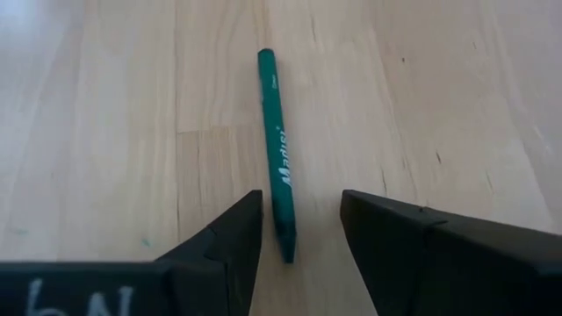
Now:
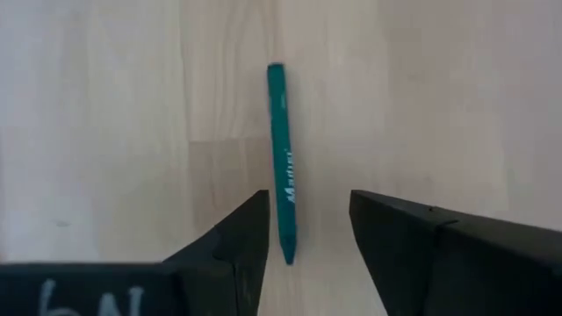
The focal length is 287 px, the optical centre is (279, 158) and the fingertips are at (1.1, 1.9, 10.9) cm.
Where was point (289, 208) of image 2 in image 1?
[284, 189]
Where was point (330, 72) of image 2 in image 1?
[322, 58]
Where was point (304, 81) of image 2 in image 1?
[294, 70]
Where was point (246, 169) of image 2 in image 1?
[236, 156]
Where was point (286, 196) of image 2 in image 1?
[281, 177]
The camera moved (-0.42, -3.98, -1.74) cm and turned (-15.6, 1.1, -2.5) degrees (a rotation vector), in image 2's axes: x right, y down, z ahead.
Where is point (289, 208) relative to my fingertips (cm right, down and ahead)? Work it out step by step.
In image 1: (284, 189)
Lens distortion: small
Without the rotation = (284, 189) rotated by (15.6, -1.1, 2.5) degrees = (279, 110)
Shift in y = 110 − 208 = -98 px
Pixels from centre = 110 − 158 = -48 px
Depth = (focal length × move down − pixels from centre × move ahead) / shift = (287 × (-3.98) − (-48) × (-1.74)) / (-98) = (-1142.26 − 83.52) / (-98) = -1225.78 / (-98) = 12.5 cm
Right of the camera = (x − centre x) × depth / focal length = (289 − 279) × 12.5 / 287 = 0.4 cm
Down from the camera = (y − centre y) × depth / focal length = (208 − 158) × 12.5 / 287 = 2.2 cm
From the fingertips = (right, down, depth) − fingertips = (0.4, 2.2, 12.5) − (1.1, 1.9, 10.9) = (-0.7, 0.3, 1.6) cm
Between the fingers? maybe
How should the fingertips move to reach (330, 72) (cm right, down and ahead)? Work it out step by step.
In image 1: (322, 58)
Lens distortion: small
Without the rotation = (322, 58) rotated by (15.6, -1.1, 2.5) degrees = (329, -39)
Shift in y = -39 − 72 = -111 px
Pixels from centre = -39 − 158 = -197 px
Depth = (focal length × move down − pixels from centre × move ahead) / shift = (287 × (-3.98) − (-197) × (-1.74)) / (-111) = (-1142.26 − 342.78) / (-111) = -1485.04 / (-111) = 13.4 cm
Right of the camera = (x − centre x) × depth / focal length = (330 − 279) × 13.4 / 287 = 2.4 cm
Down from the camera = (y − centre y) × depth / focal length = (72 − 158) × 13.4 / 287 = -4.0 cm
From the fingertips = (right, down, depth) − fingertips = (2.4, -4.0, 13.4) − (1.1, 1.9, 10.9) = (1.3, -5.9, 2.5) cm
Between the fingers? no
